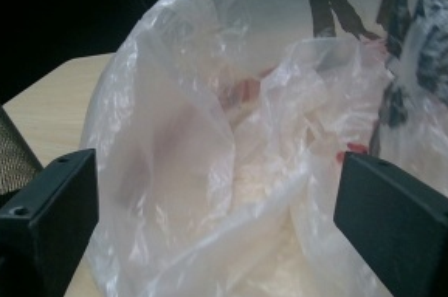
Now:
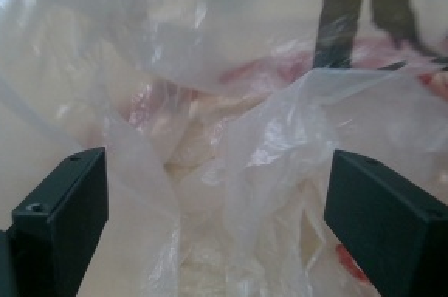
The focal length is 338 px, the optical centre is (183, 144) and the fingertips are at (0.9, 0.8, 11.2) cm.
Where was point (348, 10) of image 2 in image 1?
[327, 24]
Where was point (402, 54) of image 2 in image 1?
[361, 42]
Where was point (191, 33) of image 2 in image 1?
[241, 38]
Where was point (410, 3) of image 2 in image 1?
[355, 12]
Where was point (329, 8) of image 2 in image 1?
[317, 25]
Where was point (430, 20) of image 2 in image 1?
[367, 19]
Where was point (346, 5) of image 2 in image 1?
[325, 21]
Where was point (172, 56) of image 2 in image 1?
[231, 51]
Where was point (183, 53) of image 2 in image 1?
[237, 49]
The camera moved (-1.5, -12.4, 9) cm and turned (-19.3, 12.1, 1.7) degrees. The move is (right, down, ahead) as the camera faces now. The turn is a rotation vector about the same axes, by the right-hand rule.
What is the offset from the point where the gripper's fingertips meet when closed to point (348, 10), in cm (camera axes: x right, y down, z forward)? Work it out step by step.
Same point in image 1: (327, 24)
Lens distortion: small
With the camera's turn undone = (327, 24) rotated by (19.3, -12.1, -1.7) degrees = (262, -117)
Disparity in y = -117 - 10 = -127 px
Pixels from centre = -117 - 144 = -261 px
Depth = (focal length × move down - pixels from centre × move ahead) / disparity = (338 × (-12.4) - (-261) × 9) / (-127) = (-4191.2 - (-2349)) / (-127) = -1842.2 / (-127) = 14.5 cm
Right of the camera ≈ 7.2 cm
Down from the camera ≈ -5.9 cm
Offset = (right, down, depth) - fingertips = (7.2, -5.9, 14.5) - (0.9, 0.8, 11.2) = (6.3, -6.7, 3.3) cm
Would the fingertips close on that exact spot? no
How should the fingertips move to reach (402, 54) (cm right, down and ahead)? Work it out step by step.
Same point in image 1: (361, 42)
Lens distortion: small
With the camera's turn undone = (361, 42) rotated by (19.3, -12.1, -1.7) degrees = (295, -90)
Disparity in y = -90 - 54 = -144 px
Pixels from centre = -90 - 144 = -234 px
Depth = (focal length × move down - pixels from centre × move ahead) / disparity = (338 × (-12.4) - (-234) × 9) / (-144) = (-4191.2 - (-2106)) / (-144) = -2085.2 / (-144) = 14.5 cm
Right of the camera ≈ 9.6 cm
Down from the camera ≈ -3.9 cm
Offset = (right, down, depth) - fingertips = (9.6, -3.9, 14.5) - (0.9, 0.8, 11.2) = (8.7, -4.7, 3.3) cm
Would the fingertips close on that exact spot? no
